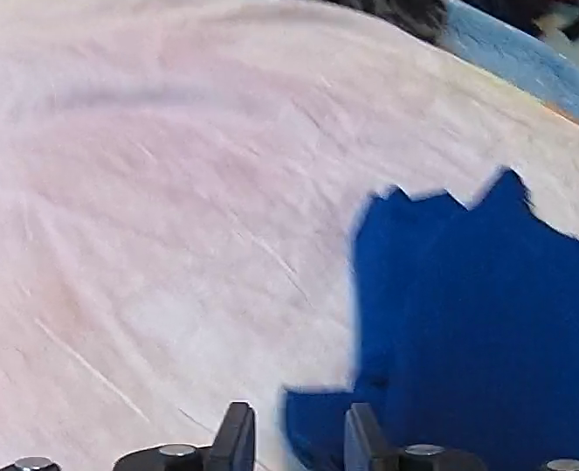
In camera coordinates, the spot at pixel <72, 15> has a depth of 442mm.
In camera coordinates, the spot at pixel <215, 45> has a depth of 463mm.
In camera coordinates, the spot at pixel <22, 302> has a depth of 226mm.
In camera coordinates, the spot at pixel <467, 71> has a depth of 657mm.
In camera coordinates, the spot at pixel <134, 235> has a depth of 276mm.
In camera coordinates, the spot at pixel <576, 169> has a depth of 547mm.
